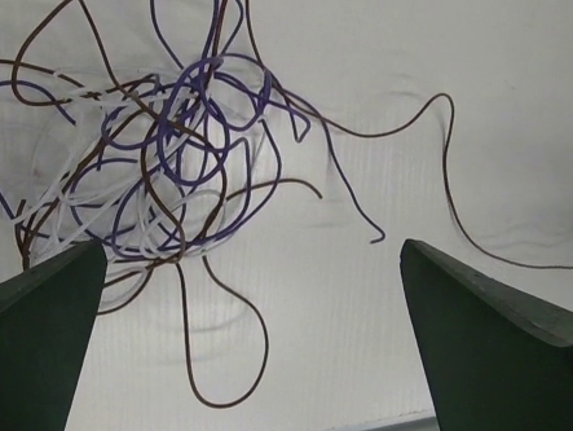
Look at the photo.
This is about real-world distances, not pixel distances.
Prompt: Next, the distance between the point at (x=507, y=132) and the point at (x=330, y=426). Reply in plain English.
Response: It comes to 227mm.

Prompt: camera to the point at (x=330, y=426) longer than camera to the point at (x=126, y=113)? (Y/N)
Response: Y

Prompt: Check whether the distance from the camera to the point at (x=106, y=251) exceeds 400mm. (Y/N)
Response: N

Prompt: what is distance of the point at (x=507, y=132) to the camera
Reply in plain English.
Response: Depth: 351mm.

Prompt: Do you think the point at (x=562, y=3) or the point at (x=49, y=304) is closer to the camera? Reply in plain English.
Response: Pretty sure it's the point at (x=49, y=304).

